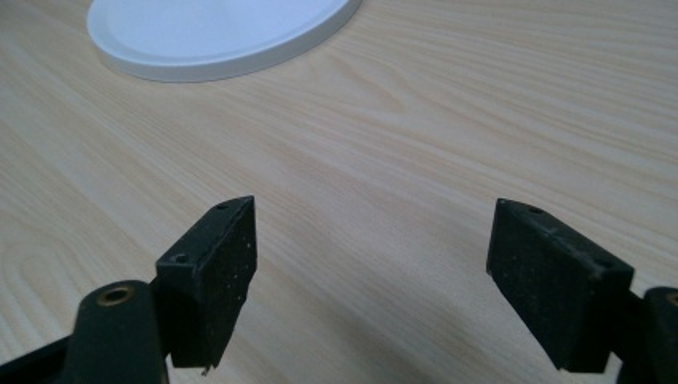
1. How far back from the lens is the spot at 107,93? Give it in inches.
8.7
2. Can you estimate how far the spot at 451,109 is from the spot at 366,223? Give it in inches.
3.2
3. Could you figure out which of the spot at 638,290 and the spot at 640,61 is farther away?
spot at 640,61
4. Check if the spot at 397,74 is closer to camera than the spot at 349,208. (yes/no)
no
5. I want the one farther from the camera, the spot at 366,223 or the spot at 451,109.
spot at 451,109
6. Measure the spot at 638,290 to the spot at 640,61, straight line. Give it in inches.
5.4
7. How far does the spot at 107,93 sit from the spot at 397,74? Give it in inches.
7.2
